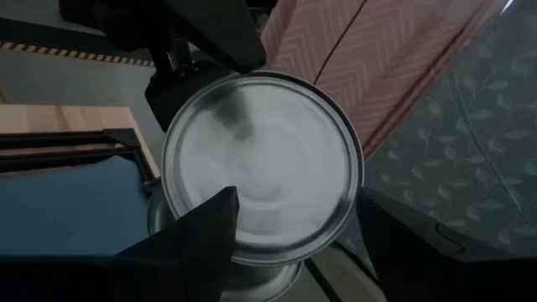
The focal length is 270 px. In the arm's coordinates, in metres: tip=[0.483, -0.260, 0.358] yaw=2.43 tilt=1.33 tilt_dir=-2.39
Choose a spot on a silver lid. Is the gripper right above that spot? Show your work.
Silver lid: at (262, 138)
Where the gripper would land: (288, 211)
Error right in the image ≈ -0.019 m
Error up in the image ≈ 0.021 m
Image right, in the arm's axes = (cos(yaw), sin(yaw)) = (cos(2.43), sin(2.43)) = (-0.757, 0.653)
Image up, in the arm's axes = (-sin(yaw), cos(yaw)) = (-0.653, -0.757)
Move = error right * image right + error up * image up = -0.019 * (-0.757, 0.653) + 0.021 * (-0.653, -0.757) = (0.001, -0.028) m
Goal = tip + move = (0.483, -0.260) + (0.001, -0.028) = (0.484, -0.288) m
Distance to move = sqrt(0.001^2 + (-0.028)^2) = 0.028 m
Lined up (within 0.02 m)? 0.028 >= 0.02, so no
